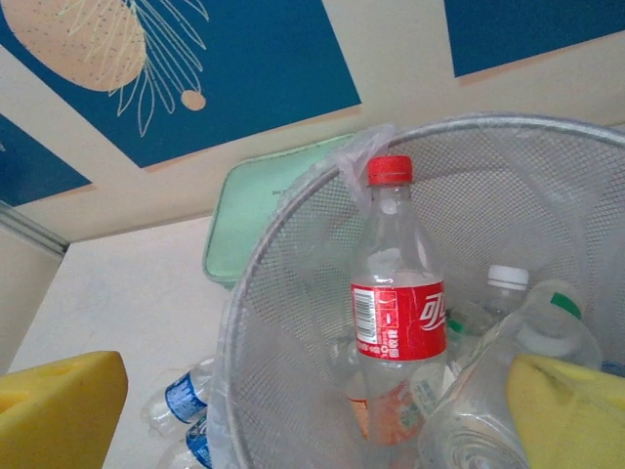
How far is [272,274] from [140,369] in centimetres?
46.7

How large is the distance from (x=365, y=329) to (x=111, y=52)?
490 millimetres

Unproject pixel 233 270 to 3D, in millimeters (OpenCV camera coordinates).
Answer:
(-104, 48, 519)

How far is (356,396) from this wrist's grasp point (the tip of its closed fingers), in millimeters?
229

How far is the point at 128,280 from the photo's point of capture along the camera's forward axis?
2.427 feet

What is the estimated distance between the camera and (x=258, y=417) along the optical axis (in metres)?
0.213

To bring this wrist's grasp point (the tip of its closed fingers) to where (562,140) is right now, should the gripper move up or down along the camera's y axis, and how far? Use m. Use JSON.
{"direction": "up", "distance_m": 0.088}

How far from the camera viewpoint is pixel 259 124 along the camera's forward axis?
58.1 centimetres

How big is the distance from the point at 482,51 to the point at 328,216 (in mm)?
335

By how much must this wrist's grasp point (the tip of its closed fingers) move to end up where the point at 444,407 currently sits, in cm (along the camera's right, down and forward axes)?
(6.3, 5.0, 8.9)

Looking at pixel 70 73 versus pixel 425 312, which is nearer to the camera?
pixel 425 312

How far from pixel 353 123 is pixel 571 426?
0.532m

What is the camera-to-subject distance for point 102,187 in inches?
29.25

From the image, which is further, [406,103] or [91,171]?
[91,171]

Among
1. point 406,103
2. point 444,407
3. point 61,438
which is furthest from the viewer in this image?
point 406,103

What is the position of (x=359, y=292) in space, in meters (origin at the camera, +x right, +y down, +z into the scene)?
(0.032, 0.037, 0.246)

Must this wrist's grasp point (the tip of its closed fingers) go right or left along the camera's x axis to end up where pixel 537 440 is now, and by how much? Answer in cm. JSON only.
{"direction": "right", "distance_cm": 4.8}

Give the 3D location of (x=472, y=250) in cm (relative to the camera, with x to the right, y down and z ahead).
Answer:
(14.1, 1.4, 33.5)

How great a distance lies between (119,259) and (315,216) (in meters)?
0.657

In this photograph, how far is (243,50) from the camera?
0.480 meters

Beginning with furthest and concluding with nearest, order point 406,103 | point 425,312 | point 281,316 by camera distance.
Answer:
1. point 406,103
2. point 281,316
3. point 425,312

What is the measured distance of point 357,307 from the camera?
0.250 meters

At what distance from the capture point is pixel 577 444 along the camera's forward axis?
0.232 feet

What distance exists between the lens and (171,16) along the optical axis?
0.450 meters

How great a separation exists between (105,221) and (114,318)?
9.85 inches

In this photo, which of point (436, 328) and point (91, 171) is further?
point (91, 171)

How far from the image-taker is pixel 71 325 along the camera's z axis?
737 mm
